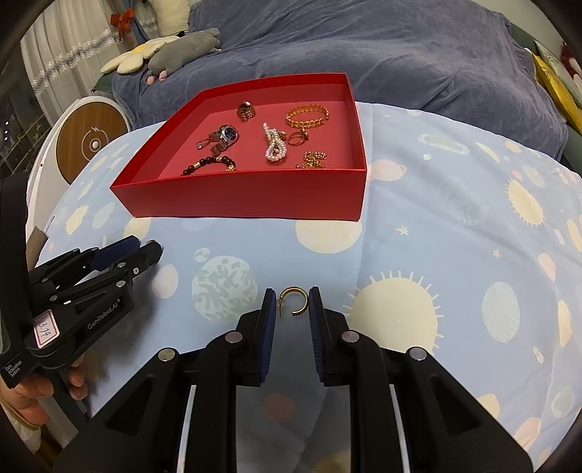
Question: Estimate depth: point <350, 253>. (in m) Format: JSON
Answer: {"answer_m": 0.154}

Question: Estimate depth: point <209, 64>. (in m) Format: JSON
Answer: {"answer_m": 0.691}

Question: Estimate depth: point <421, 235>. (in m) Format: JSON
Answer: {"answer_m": 0.152}

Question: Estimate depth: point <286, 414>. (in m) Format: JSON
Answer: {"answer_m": 0.099}

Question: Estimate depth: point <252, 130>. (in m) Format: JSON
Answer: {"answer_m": 0.273}

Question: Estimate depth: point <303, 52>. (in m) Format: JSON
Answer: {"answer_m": 0.594}

